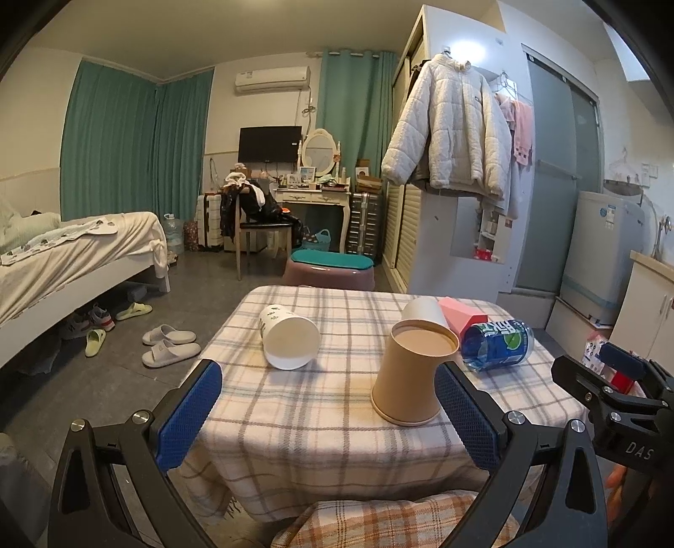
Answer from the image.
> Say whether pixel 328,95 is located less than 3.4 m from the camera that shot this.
Yep
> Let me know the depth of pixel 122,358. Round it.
It's about 93 cm away.
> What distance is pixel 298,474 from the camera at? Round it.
Close to 22 cm.
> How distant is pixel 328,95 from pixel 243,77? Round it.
106 cm or so.
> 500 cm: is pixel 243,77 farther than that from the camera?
Nope
